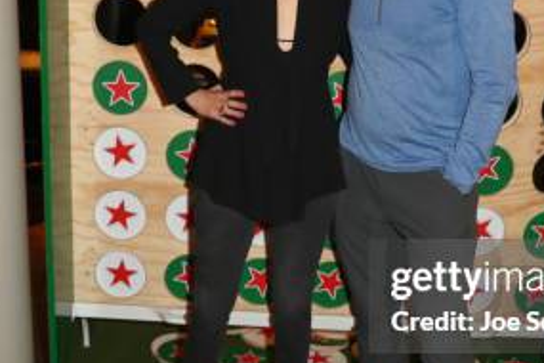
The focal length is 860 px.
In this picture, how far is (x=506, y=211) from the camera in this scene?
2436 mm

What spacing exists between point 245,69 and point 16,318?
3.79ft

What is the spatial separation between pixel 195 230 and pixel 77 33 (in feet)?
2.13

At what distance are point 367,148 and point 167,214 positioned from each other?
753 millimetres

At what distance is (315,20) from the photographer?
6.08 feet

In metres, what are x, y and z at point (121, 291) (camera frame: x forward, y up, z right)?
(2.55, -0.33, -0.45)

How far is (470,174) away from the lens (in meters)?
1.84

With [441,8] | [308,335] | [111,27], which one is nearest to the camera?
[441,8]

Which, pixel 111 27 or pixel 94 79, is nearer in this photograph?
pixel 94 79

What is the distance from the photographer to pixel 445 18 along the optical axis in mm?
1764

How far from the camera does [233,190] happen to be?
1920mm

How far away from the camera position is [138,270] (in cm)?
253

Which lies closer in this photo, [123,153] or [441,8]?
[441,8]

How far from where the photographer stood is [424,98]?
1834mm

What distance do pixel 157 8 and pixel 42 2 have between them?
36cm

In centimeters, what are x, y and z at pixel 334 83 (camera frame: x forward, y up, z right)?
(231, 27, 17)

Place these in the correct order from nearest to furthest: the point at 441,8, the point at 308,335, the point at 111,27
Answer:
1. the point at 441,8
2. the point at 308,335
3. the point at 111,27

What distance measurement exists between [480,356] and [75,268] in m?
1.38

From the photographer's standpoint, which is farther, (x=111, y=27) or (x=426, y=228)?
(x=111, y=27)

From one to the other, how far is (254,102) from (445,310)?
63 cm

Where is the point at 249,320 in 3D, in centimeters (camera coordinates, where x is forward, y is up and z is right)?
(258, -41, -7)

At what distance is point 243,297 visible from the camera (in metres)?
2.57

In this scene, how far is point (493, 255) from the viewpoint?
2482mm
